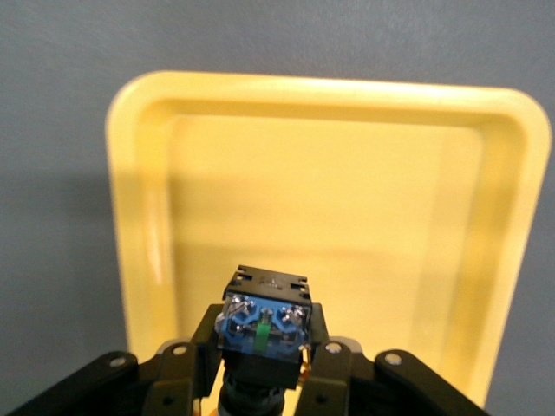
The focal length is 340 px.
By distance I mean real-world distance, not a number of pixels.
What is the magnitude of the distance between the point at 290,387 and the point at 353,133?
162 millimetres

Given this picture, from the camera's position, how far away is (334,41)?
0.212 metres

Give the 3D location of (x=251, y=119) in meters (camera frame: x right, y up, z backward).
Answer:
(-0.019, 0.059, -0.220)

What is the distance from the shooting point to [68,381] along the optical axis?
101 millimetres

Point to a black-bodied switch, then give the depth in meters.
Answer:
[263,326], 0.124 meters

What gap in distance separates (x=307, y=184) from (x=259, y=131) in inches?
1.91

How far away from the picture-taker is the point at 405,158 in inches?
9.12

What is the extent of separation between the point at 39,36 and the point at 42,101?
3.9 centimetres

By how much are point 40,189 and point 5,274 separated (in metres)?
0.075

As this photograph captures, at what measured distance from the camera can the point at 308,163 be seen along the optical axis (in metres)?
0.230

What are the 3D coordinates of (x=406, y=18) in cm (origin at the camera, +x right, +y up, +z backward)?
(8.0, 12.1, -21.0)

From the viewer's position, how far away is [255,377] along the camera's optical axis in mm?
125

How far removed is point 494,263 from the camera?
23.1 centimetres

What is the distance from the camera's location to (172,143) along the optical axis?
0.221 meters

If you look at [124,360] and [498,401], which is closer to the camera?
[124,360]

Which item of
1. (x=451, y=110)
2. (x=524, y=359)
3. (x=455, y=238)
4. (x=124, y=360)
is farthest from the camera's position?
(x=524, y=359)

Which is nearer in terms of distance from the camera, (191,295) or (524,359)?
(191,295)

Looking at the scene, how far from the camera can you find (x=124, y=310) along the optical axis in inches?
10.24
